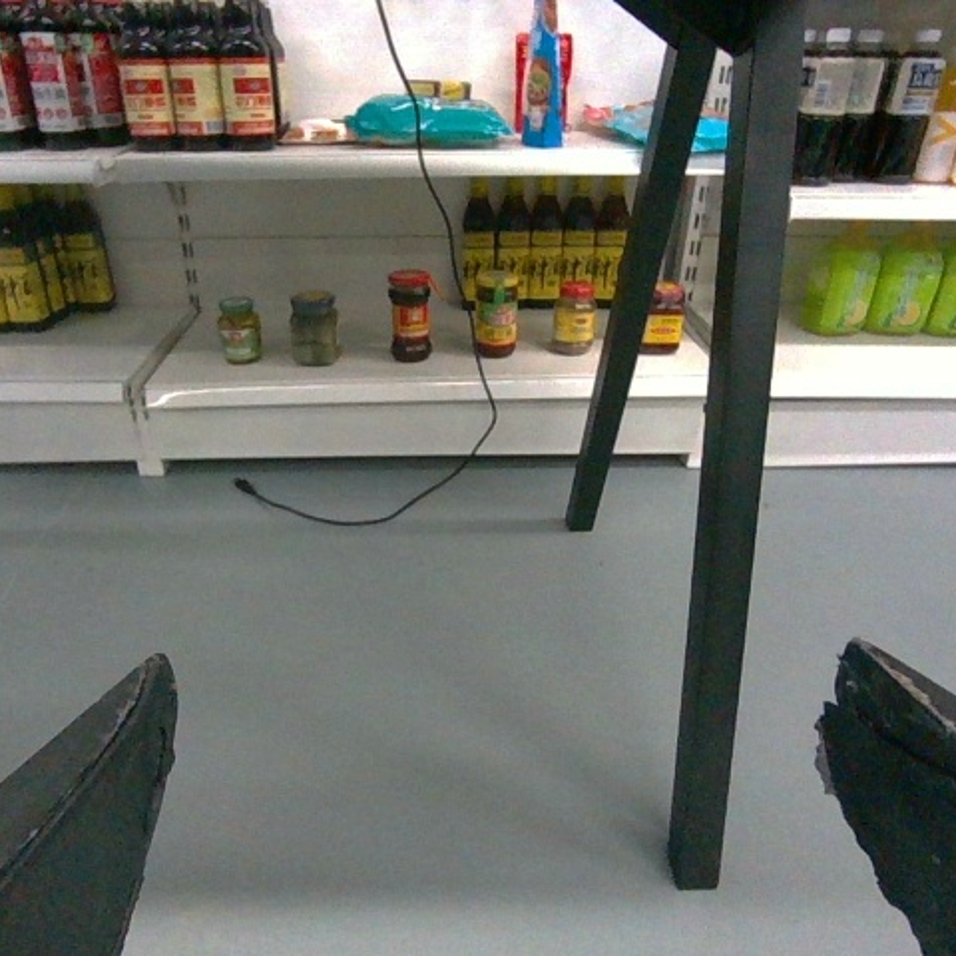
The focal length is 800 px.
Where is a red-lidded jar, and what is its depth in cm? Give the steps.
Location: (409, 283)
Edges: (410, 269), (410, 361)
Size in the image = 361 - 269 = 92 px
True size ≈ 14.4 cm
Depth = focal length * true size / size in the image = 800 * 14.4 / 92 = 125.2 cm
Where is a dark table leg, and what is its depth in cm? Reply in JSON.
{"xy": [763, 88], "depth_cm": 50.8}
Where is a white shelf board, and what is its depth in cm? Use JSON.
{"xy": [843, 200], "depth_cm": 117.0}
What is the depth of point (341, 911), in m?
0.69
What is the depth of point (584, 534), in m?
1.19
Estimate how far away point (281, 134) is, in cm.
122.5
